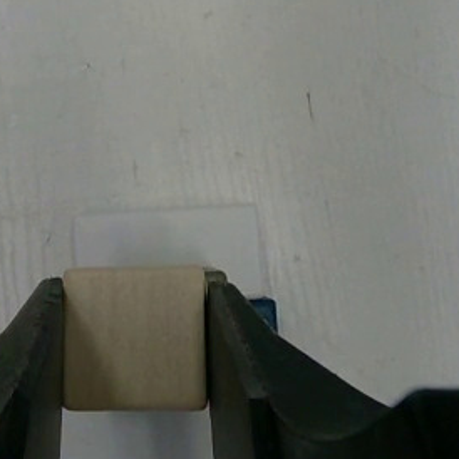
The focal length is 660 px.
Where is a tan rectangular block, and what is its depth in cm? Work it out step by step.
Pixel: (133, 319)
Endpoints: (135, 268), (135, 409)
Apparent size = 409 − 268 = 141 px
Physical size ≈ 2.8 cm
Distance = focal length × physical size ÷ apparent size = 660 × 2.8 ÷ 141 = 13.1 cm
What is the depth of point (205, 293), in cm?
13.8
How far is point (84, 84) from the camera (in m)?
0.221
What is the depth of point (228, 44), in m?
0.223
